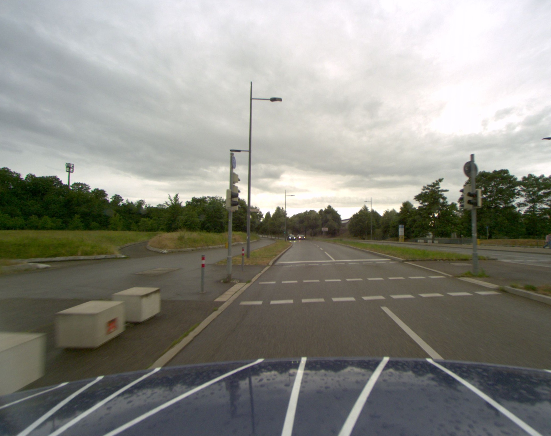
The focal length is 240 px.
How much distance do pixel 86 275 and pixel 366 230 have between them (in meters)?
66.1

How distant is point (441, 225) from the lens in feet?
123

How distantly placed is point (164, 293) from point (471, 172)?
34.1ft

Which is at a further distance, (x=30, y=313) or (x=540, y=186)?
(x=540, y=186)

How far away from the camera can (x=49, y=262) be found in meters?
12.9

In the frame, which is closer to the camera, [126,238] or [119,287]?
[119,287]

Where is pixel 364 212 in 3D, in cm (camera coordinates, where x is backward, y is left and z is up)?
(-6701, -2577, 142)

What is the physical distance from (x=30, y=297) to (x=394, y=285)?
32.5 ft

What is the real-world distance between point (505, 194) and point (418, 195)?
14.6 metres

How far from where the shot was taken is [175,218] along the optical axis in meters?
63.7

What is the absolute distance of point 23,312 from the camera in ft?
18.0

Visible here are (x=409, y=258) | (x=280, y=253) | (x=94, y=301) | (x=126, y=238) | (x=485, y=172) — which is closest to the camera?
(x=94, y=301)

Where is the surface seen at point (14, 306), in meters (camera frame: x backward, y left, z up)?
(-5.91, 5.57, -1.96)

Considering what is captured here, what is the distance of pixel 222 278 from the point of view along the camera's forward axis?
7.84 metres

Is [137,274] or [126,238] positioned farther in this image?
[126,238]

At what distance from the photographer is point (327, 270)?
36.8 feet

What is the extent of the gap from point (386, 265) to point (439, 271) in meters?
2.71

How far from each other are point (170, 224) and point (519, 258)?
62.1m

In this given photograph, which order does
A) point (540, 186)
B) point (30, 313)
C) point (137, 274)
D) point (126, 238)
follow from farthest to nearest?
point (540, 186)
point (126, 238)
point (137, 274)
point (30, 313)

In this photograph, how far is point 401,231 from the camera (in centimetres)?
4973

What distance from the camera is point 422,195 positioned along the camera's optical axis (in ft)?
136

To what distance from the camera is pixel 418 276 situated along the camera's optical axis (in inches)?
350

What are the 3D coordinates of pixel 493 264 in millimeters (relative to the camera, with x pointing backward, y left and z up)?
(-11078, -11231, -2391)
